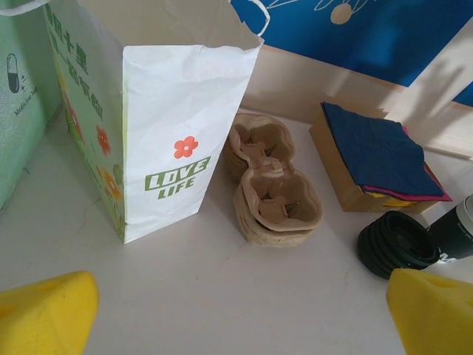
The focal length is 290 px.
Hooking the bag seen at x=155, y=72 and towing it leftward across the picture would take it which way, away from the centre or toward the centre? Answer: away from the centre
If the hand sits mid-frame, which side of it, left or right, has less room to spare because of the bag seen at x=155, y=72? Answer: left
